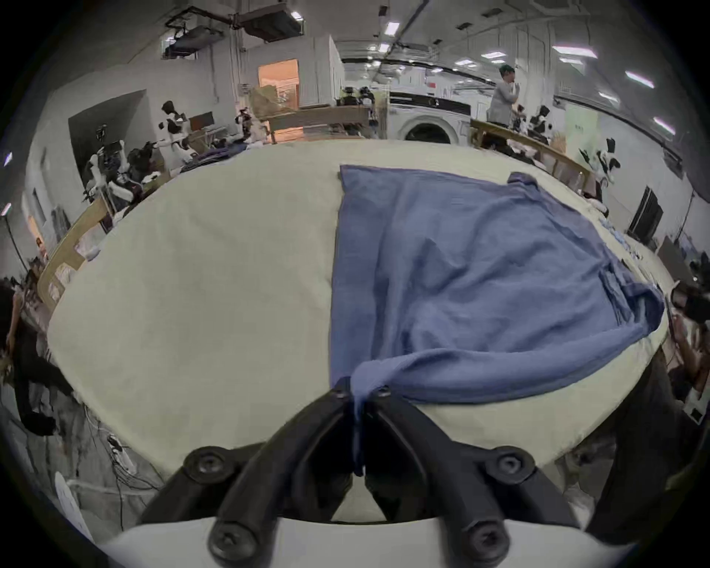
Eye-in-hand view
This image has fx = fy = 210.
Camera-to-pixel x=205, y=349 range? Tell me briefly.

6 inches, roughly.

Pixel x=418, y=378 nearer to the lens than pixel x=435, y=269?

Yes

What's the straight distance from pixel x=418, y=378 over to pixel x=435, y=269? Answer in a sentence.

They're about 4 inches apart.

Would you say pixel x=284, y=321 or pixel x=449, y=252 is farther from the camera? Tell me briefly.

Looks like pixel x=449, y=252.

